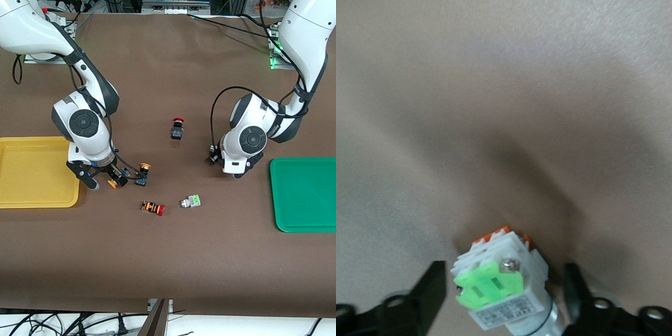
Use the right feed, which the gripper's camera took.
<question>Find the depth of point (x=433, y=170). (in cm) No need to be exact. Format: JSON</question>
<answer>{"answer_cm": 14}</answer>
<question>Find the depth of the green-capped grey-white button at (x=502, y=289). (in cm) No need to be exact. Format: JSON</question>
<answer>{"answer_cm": 13}</answer>
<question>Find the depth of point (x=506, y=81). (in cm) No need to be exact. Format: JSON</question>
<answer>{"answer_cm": 12}</answer>
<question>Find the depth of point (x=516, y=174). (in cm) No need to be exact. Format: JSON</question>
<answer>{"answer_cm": 13}</answer>
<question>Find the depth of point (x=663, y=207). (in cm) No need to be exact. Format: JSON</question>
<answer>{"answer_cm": 12}</answer>
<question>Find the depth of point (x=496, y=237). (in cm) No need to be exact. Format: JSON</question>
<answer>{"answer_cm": 14}</answer>
